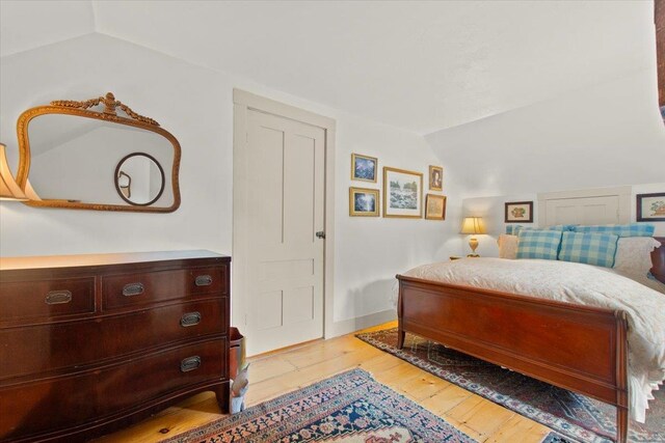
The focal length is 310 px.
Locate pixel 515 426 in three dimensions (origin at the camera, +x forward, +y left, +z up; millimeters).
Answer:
(1732, -1026, -1151)

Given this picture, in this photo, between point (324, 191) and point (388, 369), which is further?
point (324, 191)

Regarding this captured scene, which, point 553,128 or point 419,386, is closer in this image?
point 419,386

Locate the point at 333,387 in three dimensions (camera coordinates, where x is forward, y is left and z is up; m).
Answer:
(2.13, 0.00, -1.15)

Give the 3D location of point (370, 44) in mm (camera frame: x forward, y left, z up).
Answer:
(2037, -250, 1169)

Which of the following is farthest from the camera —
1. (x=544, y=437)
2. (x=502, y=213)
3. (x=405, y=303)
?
(x=502, y=213)

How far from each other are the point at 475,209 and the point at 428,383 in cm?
298

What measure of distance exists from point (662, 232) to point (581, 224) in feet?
2.12

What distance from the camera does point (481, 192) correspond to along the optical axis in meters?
4.40

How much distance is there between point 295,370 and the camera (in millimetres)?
2395

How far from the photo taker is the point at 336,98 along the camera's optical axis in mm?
2887

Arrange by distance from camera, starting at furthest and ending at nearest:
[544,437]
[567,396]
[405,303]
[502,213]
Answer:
[502,213] > [405,303] > [567,396] > [544,437]

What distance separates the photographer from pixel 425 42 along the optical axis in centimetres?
200

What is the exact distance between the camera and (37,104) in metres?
1.75

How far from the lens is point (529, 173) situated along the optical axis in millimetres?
3770

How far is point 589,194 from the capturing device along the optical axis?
3.45 m

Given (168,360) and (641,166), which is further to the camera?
(641,166)

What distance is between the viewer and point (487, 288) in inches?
87.7

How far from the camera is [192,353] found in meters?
1.77

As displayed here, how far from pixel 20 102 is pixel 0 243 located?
2.56 feet

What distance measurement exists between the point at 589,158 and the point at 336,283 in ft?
9.69

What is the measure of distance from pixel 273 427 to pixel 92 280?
47.7 inches

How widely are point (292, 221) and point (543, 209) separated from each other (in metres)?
3.12
